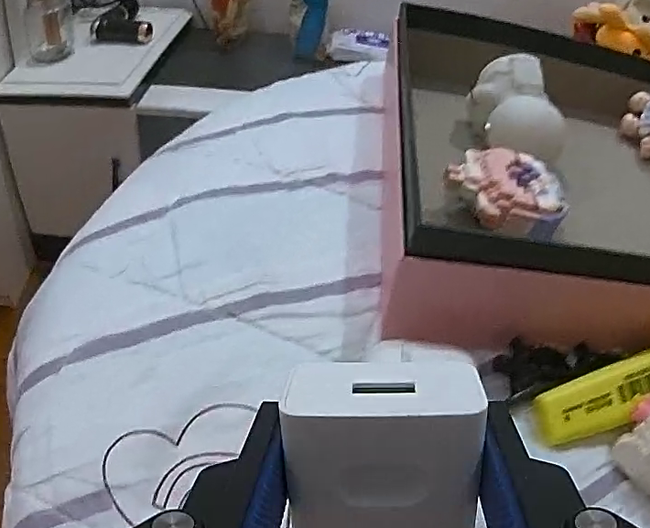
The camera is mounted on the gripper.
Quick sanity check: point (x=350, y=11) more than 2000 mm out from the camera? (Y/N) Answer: N
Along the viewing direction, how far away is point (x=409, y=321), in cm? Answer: 21.7 cm.
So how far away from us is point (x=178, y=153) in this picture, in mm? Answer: That's 303 mm.
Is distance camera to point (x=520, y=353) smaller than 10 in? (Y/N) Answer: Y
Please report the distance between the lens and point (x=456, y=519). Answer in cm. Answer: 10.5 cm, roughly.
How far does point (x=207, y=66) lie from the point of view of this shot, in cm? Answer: Roughly 103.1 cm.
